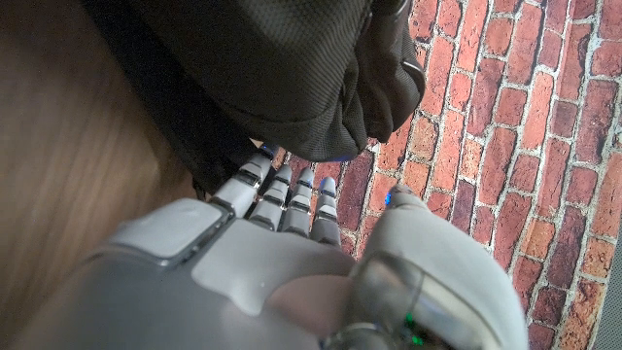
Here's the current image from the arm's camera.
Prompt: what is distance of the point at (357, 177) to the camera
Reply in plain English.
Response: Close to 517 mm.

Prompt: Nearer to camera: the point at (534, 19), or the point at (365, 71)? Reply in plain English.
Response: The point at (365, 71) is nearer.

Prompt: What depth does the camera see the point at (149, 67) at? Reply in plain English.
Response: About 112 mm.

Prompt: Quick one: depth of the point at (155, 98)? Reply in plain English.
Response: Depth: 119 mm.

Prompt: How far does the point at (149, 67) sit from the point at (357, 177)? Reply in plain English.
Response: approx 448 mm

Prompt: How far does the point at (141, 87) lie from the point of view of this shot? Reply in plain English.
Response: The depth is 114 mm.

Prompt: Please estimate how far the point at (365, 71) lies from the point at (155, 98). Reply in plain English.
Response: Approximately 121 mm.

